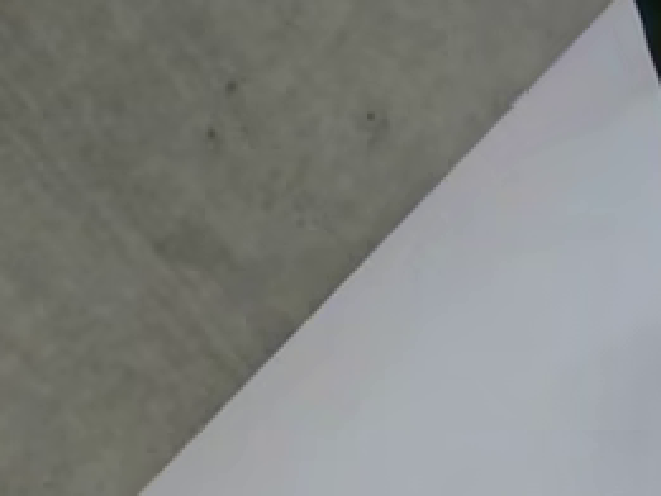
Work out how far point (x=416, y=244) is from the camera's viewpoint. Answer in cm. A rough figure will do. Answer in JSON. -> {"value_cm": 73}
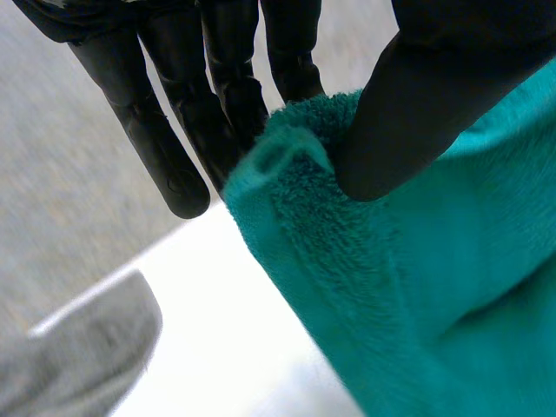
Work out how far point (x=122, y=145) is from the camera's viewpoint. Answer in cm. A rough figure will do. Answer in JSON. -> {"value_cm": 64}
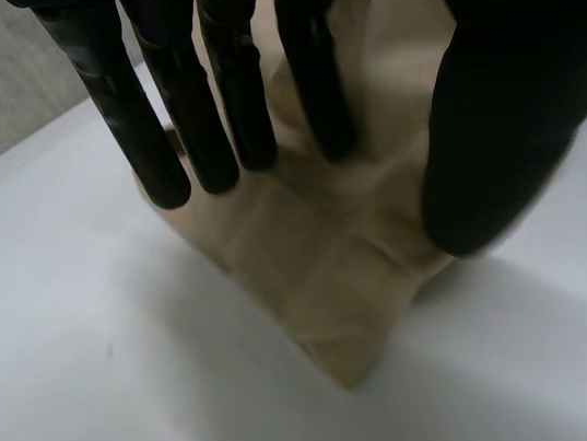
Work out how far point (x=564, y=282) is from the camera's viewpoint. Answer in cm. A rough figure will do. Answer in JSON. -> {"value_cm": 14}
